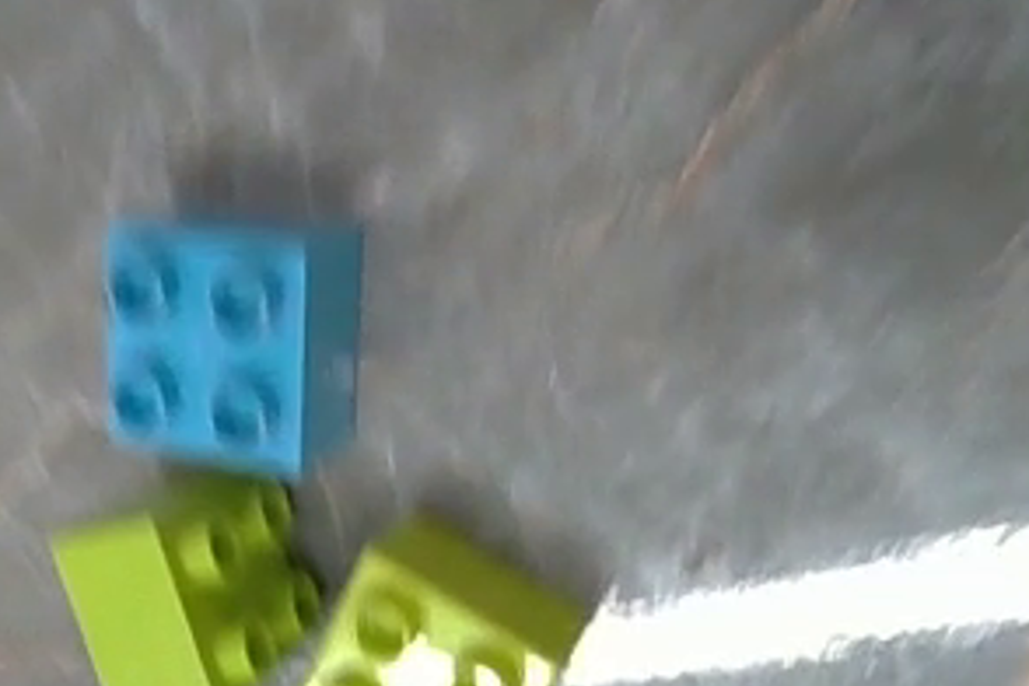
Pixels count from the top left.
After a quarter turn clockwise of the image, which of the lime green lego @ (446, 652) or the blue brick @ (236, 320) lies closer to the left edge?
the lime green lego
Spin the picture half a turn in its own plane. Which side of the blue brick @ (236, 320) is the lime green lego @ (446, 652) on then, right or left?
left
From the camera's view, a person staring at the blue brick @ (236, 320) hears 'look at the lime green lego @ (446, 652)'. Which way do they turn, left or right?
right
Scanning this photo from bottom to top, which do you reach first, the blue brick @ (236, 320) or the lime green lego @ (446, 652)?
the lime green lego
